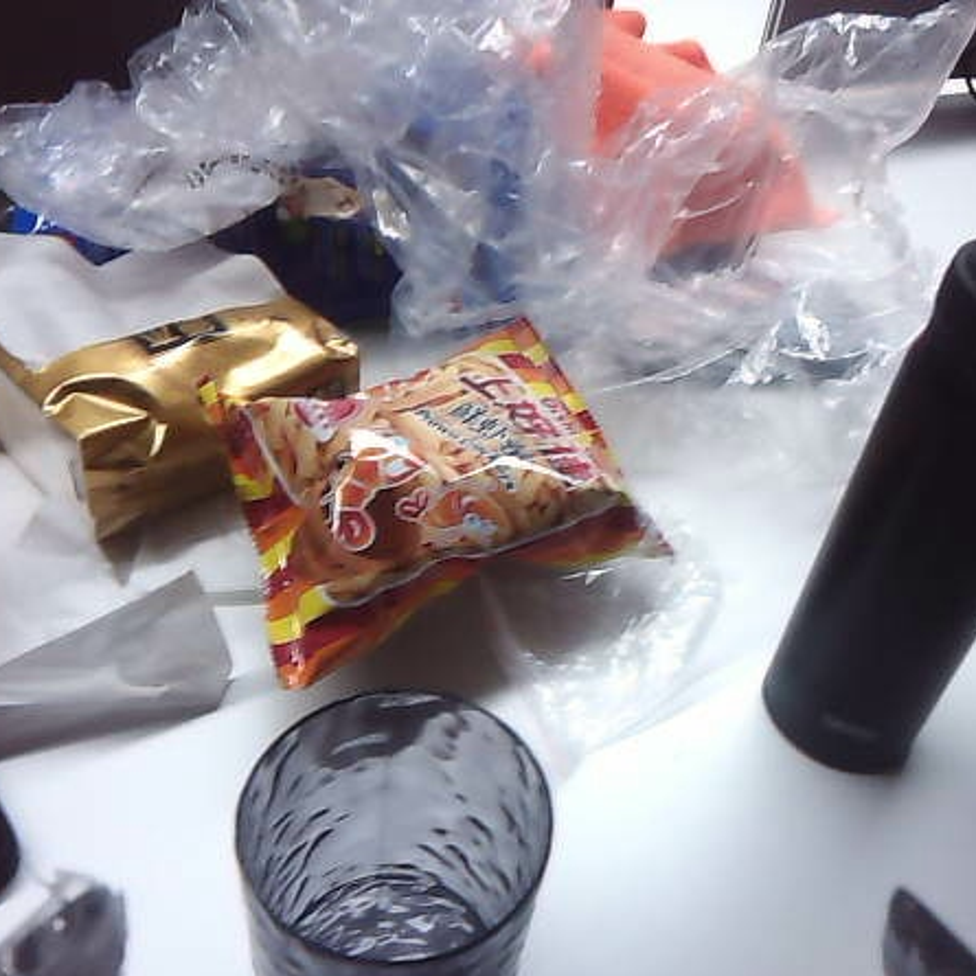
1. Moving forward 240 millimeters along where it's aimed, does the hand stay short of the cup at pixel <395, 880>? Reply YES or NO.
NO
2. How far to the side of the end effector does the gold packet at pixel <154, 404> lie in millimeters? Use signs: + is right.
-168
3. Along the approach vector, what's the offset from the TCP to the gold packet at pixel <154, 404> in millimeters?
312
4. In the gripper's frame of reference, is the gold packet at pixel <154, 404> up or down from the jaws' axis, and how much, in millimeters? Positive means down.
72
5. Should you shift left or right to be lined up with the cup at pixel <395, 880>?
left
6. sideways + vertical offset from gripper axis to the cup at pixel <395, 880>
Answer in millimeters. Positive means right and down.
(-53, 174)
